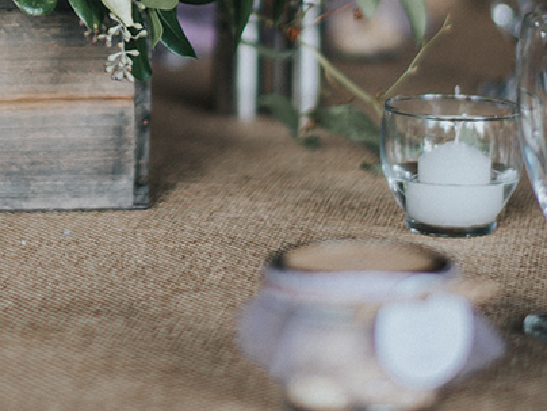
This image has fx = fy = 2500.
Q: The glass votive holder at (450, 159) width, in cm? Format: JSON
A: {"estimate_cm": 7}
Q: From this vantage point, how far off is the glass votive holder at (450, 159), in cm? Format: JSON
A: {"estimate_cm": 127}
